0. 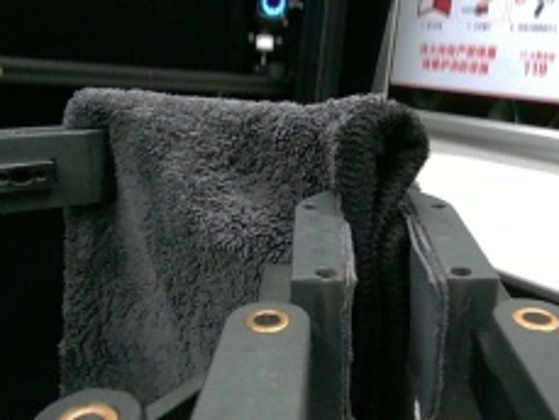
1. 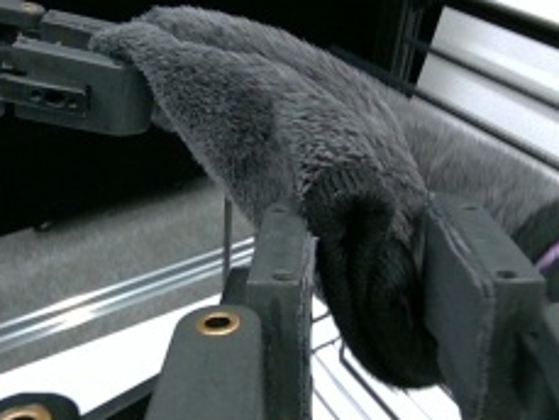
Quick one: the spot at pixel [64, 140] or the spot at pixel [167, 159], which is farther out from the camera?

The spot at pixel [167, 159]

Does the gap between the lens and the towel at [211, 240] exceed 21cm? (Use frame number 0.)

No

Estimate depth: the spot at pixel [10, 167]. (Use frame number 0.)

17.0cm

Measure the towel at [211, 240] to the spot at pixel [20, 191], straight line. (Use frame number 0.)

7.2cm

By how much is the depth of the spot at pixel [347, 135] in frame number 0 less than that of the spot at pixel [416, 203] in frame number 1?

2.1cm

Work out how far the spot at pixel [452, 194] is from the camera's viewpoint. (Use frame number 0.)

136.9cm

